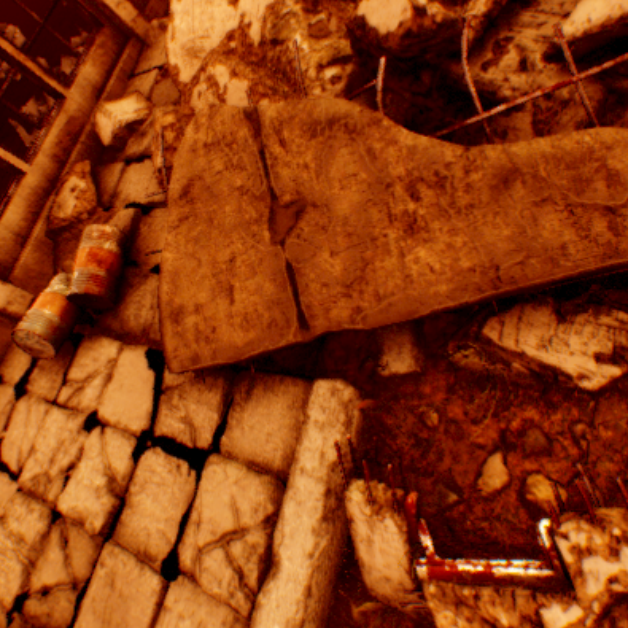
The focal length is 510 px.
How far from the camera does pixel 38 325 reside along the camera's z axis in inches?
212

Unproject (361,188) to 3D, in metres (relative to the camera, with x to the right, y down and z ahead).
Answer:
(0.31, -0.86, 3.39)

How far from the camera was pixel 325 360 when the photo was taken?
428cm

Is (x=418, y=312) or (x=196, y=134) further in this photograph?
(x=196, y=134)

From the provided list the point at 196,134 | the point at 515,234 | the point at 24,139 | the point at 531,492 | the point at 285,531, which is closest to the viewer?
the point at 515,234

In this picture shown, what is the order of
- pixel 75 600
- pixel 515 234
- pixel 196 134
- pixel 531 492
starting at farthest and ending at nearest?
pixel 75 600 > pixel 196 134 > pixel 531 492 > pixel 515 234

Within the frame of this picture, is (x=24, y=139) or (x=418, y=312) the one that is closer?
(x=418, y=312)

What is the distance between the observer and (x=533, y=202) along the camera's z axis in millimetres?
2953

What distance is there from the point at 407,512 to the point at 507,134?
268 centimetres

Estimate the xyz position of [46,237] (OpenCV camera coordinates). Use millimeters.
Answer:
(-3924, -1121, 6993)

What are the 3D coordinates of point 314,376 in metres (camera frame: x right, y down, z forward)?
(-0.02, 0.47, 4.28)

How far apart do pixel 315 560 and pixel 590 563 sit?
64.1 inches

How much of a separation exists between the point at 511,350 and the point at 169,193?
9.28ft

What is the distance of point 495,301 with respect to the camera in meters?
3.49

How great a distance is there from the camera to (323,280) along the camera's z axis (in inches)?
140

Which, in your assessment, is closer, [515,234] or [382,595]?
[515,234]

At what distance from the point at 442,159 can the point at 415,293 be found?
0.84 metres

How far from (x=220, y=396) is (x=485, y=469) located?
2115 mm

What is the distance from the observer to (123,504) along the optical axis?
4.61m

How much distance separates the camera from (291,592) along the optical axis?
3.49m

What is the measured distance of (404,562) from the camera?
10.4ft

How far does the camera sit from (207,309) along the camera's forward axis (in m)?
3.99

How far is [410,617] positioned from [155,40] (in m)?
8.26
